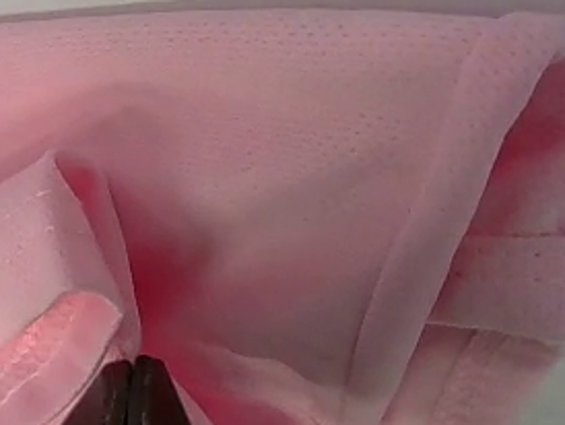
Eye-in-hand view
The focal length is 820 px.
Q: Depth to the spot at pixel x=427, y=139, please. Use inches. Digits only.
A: 4.4
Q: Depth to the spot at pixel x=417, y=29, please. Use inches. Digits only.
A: 4.2
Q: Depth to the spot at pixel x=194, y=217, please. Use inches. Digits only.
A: 5.3
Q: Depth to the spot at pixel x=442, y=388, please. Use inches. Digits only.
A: 5.5
